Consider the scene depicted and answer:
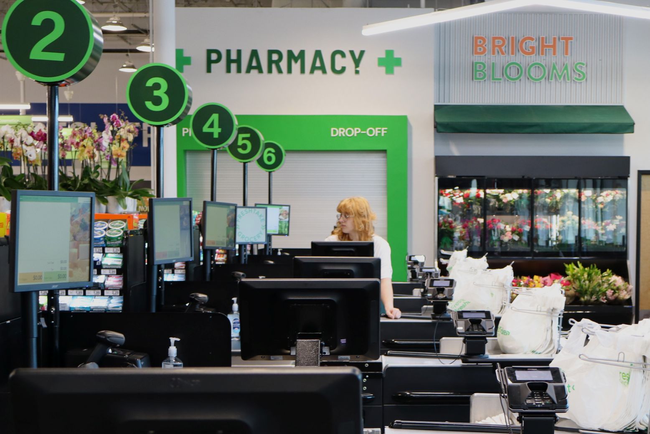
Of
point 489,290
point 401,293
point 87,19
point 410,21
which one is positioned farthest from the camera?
point 401,293

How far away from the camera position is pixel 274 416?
102cm

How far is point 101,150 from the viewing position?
490cm

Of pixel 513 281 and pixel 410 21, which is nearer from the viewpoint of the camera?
pixel 410 21

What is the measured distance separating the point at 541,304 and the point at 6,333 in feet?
8.23

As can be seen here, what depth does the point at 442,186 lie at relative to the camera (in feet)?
33.6

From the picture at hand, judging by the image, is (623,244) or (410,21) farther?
(623,244)

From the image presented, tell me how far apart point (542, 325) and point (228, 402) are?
3019mm

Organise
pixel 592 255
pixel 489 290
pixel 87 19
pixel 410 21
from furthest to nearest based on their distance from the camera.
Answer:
pixel 592 255
pixel 410 21
pixel 489 290
pixel 87 19

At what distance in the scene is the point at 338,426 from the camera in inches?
40.5

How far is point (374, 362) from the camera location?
3.17m

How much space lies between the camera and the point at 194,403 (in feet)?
3.28

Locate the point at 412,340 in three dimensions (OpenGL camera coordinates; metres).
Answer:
(0.59, -0.82, -4.82)

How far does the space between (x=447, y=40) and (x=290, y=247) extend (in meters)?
3.95

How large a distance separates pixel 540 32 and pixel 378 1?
2.52 metres

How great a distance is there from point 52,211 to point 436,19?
165 inches

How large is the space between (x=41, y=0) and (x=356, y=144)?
830cm

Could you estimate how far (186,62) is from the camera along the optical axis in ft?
35.4

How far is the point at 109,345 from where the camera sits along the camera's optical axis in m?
2.27

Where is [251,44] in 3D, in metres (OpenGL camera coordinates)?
(-1.10, 2.57, -10.78)

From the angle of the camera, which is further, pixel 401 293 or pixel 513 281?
pixel 513 281

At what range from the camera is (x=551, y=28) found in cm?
1091

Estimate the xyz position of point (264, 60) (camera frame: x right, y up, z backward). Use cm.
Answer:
(-91, 234, -1084)
